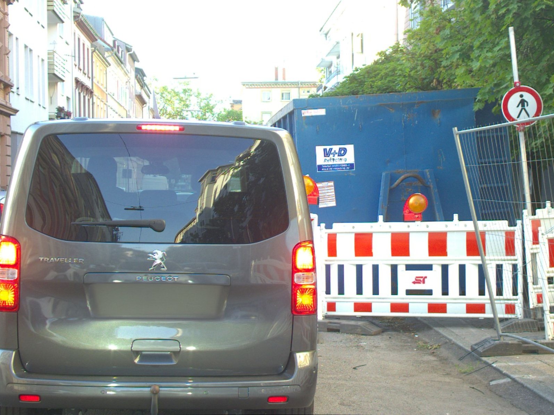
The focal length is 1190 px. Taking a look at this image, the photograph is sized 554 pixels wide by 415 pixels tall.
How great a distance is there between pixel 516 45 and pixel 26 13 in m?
33.2

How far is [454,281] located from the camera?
14.0m

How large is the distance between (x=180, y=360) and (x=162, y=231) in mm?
690

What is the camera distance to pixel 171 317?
637 cm

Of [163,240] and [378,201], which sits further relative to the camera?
[378,201]

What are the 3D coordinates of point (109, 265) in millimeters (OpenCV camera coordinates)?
(-885, 305, 6274)

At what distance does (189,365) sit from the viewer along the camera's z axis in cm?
633

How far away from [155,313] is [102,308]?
28 cm

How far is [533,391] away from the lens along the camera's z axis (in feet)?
28.6

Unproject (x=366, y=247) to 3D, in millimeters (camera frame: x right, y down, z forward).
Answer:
(947, 421, 12546)

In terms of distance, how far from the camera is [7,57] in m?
37.6

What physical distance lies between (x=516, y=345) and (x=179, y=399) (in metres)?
4.77

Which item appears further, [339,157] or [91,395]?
[339,157]

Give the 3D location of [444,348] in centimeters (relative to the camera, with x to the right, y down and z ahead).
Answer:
(162, 135, 1147)

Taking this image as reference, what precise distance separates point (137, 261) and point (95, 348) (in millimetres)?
512

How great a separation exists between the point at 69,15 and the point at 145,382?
4909cm

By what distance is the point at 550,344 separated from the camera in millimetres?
10301

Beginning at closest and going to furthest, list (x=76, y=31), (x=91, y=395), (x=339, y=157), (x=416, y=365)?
(x=91, y=395)
(x=416, y=365)
(x=339, y=157)
(x=76, y=31)

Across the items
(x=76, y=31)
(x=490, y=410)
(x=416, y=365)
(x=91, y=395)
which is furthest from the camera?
(x=76, y=31)

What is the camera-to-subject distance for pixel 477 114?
14.0 meters

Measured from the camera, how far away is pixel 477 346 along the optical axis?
11506 mm

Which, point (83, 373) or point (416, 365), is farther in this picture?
point (416, 365)

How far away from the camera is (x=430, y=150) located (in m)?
13.9
